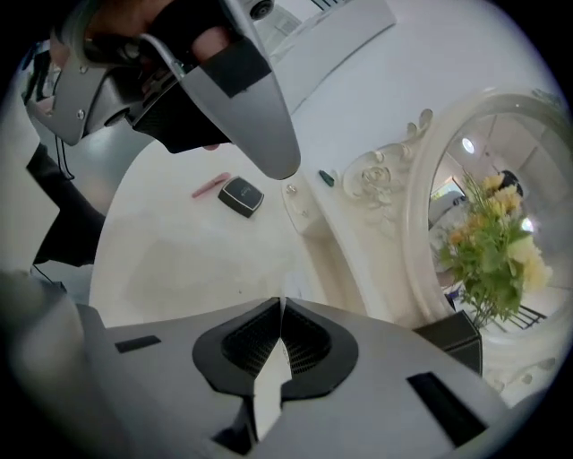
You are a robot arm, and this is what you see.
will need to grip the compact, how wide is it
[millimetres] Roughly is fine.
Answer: 68mm
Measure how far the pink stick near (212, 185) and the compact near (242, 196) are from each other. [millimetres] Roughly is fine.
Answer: 58mm
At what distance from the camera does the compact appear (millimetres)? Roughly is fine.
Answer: 212mm
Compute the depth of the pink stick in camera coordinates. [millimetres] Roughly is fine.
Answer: 210mm
